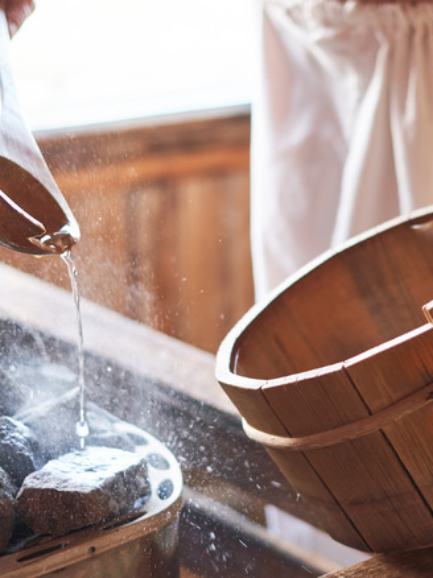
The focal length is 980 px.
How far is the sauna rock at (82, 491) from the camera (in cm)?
79.7
